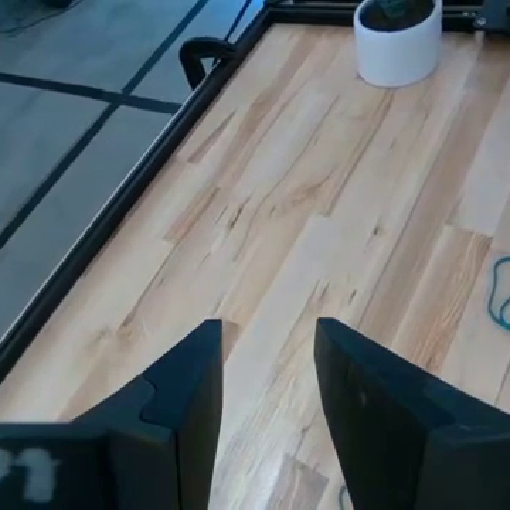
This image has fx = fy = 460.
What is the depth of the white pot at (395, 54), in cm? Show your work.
True size: about 9.7 cm
Edge pixels: (356, 43), (439, 43)
Size in the image = 439 - 356 = 83 px
Depth = focal length * true size / size in the image = 460 * 9.7 / 83 = 53.8 cm
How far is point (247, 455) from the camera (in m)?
0.390
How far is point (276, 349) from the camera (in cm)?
43.4
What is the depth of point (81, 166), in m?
2.162
